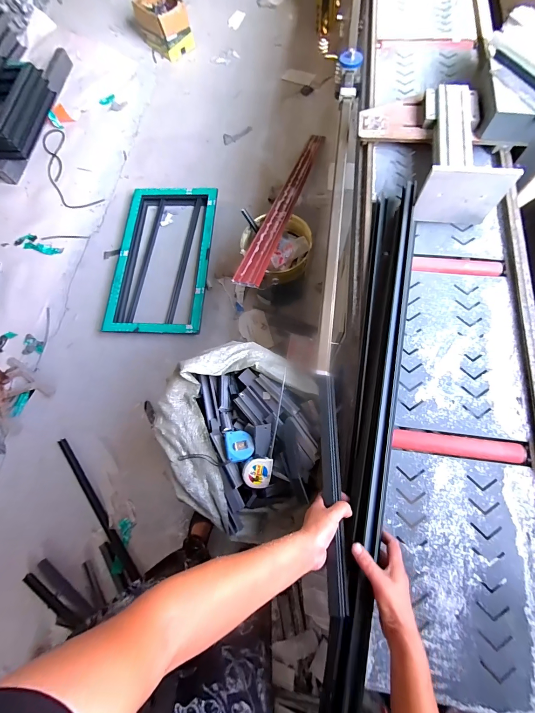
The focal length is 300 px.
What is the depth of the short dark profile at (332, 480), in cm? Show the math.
Edges: (324, 372), (340, 618)
Physical span ≈ 43.3 cm
Span in pixels = √((340 − 324)² + (618 − 372)²) = 247 px
Depth = focal length × physical span / span in pixels = 300 × 43.3 / 247 = 52.6 cm
